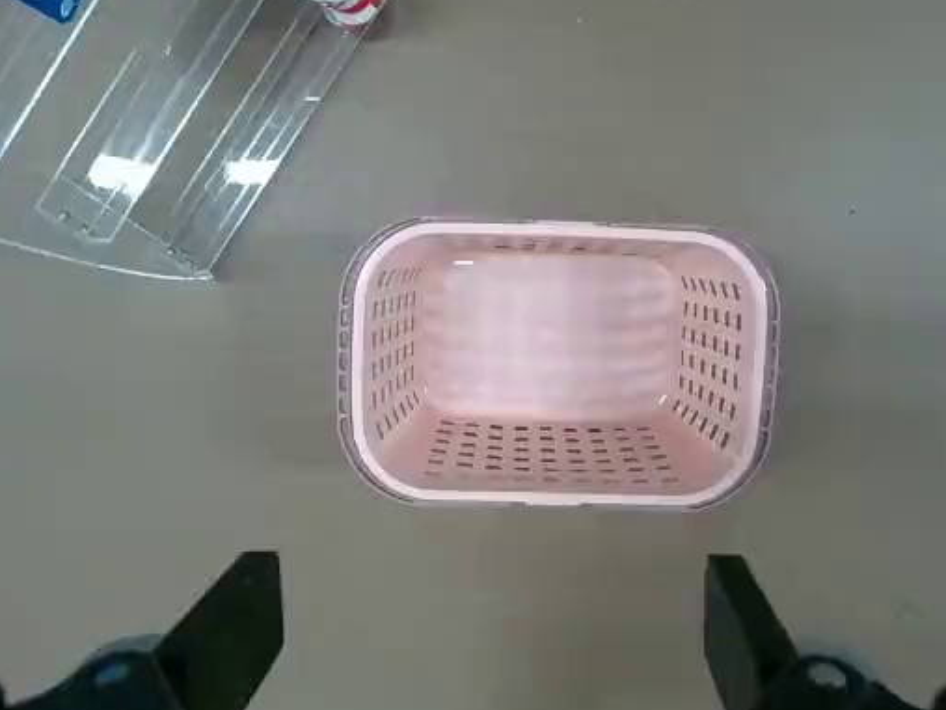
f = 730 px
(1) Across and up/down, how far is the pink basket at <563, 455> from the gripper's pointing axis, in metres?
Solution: right by 0.024 m; down by 0.107 m
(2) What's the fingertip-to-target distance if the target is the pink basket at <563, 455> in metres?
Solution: approx. 0.443 m
